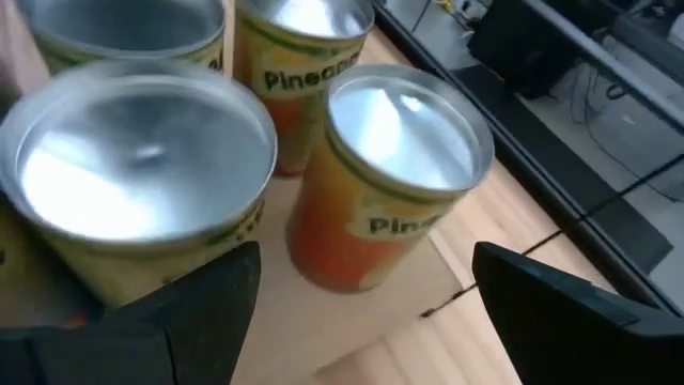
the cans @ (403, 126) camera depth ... 5.2 inches
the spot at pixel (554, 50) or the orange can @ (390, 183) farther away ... the spot at pixel (554, 50)
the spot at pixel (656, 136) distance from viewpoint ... 82.6 inches
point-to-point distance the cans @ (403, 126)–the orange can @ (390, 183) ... 1.1 inches
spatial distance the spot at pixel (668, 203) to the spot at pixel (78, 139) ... 107.9 inches
